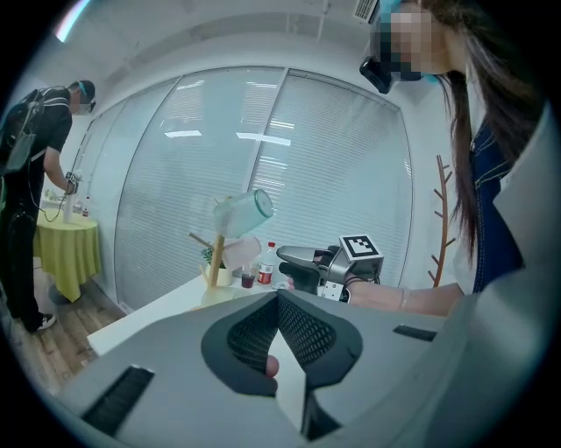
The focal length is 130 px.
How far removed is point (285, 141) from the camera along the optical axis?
700 mm

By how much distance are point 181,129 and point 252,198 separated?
101.7 cm

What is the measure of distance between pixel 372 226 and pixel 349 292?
684mm

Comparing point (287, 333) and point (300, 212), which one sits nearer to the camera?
point (287, 333)

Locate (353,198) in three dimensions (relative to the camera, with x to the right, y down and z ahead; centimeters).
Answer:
(41.9, -15.0, 69.9)

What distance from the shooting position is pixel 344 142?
27.96 inches

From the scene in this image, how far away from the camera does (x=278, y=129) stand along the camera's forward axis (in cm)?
70.2

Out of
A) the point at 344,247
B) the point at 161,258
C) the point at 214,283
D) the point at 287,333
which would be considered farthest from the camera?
the point at 161,258

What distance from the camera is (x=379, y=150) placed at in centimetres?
71.8

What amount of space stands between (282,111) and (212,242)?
3.015ft

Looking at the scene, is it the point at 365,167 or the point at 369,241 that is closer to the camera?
the point at 369,241

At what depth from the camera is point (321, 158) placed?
70.2 centimetres

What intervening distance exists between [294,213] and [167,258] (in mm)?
810

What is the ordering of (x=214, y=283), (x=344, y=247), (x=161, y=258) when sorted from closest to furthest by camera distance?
(x=344, y=247) < (x=214, y=283) < (x=161, y=258)

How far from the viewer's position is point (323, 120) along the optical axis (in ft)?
2.338

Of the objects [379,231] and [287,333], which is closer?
[287,333]

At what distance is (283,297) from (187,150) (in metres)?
0.993

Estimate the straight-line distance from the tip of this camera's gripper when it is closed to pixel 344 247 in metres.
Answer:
0.144

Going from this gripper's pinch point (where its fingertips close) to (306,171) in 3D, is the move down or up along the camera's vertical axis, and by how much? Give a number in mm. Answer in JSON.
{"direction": "up", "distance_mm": 348}

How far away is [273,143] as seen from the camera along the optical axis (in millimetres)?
697

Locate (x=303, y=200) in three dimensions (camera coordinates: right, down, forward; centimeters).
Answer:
(12.1, -12.4, 69.2)

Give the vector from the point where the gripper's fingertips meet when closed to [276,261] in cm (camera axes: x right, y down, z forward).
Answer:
(-3.1, 14.1, 56.4)

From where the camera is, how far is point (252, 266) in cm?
57.5

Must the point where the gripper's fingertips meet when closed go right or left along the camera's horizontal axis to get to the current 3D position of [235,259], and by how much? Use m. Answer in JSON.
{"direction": "left", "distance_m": 0.116}

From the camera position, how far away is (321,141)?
0.706m

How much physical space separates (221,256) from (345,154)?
84.6cm

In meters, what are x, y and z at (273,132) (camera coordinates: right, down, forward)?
(-0.042, -0.550, 0.700)
